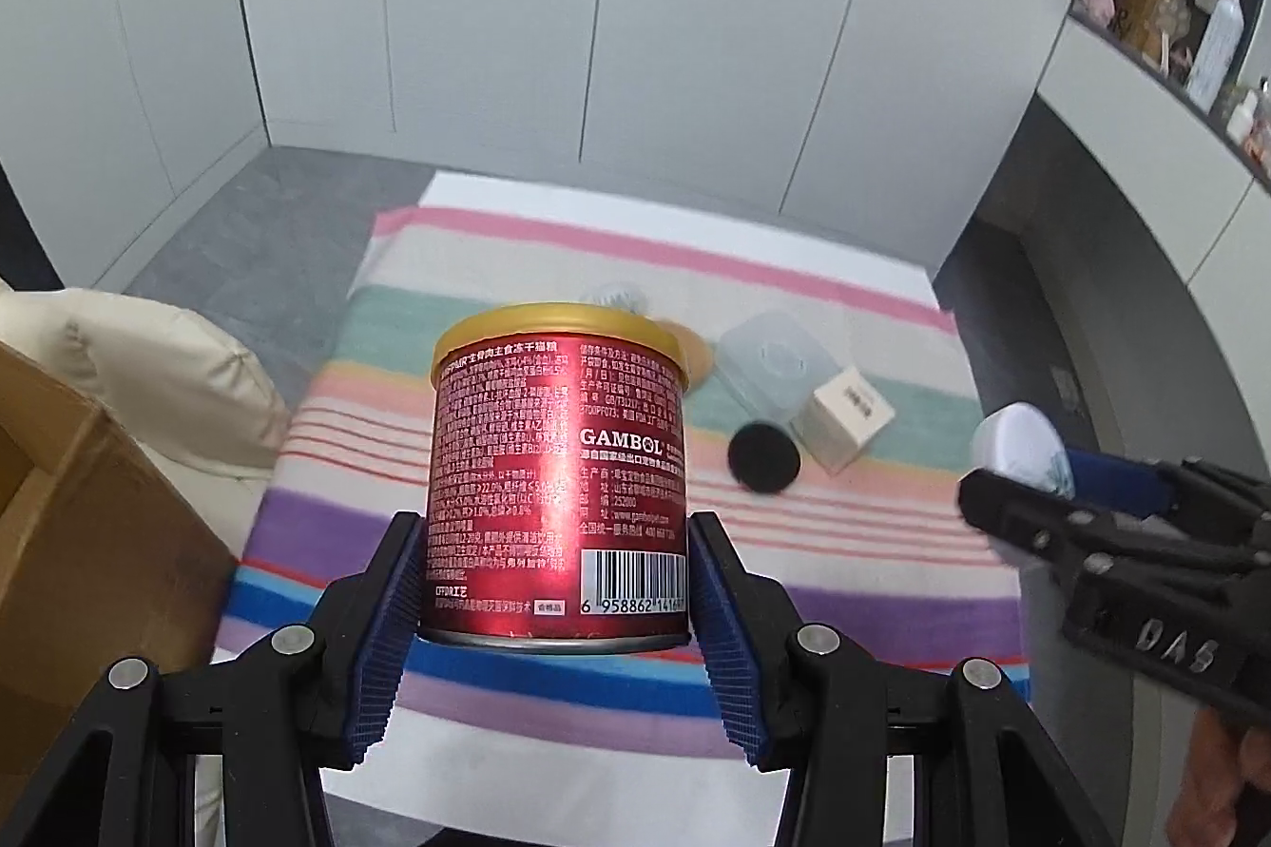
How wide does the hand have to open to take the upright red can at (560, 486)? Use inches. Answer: I'd say 1.9in.
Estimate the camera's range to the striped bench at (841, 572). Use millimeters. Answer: Depth: 332mm.
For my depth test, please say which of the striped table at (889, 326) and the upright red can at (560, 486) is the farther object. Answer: The striped table, it's more distant.
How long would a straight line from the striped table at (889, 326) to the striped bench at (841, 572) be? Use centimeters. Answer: I get 26.0cm.
